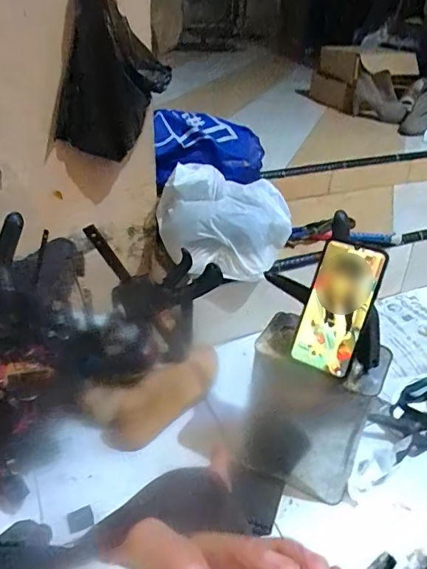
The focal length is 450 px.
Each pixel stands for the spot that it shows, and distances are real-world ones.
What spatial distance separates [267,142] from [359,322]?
146.8 centimetres

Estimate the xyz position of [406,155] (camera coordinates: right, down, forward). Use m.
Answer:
(0.599, -0.400, 1.397)

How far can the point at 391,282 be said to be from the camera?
42.82 inches

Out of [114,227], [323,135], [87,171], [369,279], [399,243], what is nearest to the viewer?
[369,279]

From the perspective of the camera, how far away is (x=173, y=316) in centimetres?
90.1

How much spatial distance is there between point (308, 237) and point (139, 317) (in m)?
0.447

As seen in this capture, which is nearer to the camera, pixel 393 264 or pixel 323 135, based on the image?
pixel 393 264

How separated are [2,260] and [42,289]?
116 mm

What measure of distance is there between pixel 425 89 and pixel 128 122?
4.152ft

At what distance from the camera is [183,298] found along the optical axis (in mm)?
730

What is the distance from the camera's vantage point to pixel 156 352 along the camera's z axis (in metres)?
0.785

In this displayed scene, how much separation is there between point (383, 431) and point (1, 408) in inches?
24.53

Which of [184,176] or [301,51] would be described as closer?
[184,176]

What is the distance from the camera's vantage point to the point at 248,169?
1.081 m

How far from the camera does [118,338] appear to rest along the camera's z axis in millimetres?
763

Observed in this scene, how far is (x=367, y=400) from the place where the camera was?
0.553m

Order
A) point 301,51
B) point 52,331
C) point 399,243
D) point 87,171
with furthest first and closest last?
point 301,51 → point 399,243 → point 87,171 → point 52,331

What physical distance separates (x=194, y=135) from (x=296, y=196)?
0.333 metres

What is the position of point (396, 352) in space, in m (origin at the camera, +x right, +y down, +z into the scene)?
(0.344, 0.127, 0.847)

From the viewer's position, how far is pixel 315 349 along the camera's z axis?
56.3 cm

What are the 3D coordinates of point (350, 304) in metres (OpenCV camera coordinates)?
(0.171, 0.024, 0.563)

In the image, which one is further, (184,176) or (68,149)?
(184,176)

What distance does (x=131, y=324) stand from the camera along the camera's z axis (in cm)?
75.6
